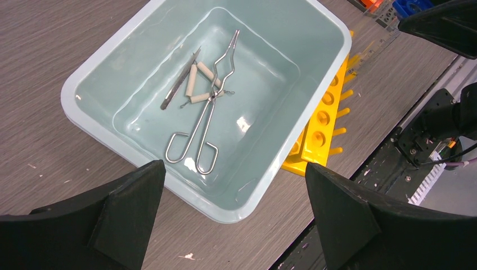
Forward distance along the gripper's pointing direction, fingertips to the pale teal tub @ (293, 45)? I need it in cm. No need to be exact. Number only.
27
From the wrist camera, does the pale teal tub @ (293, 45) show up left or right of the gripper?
right
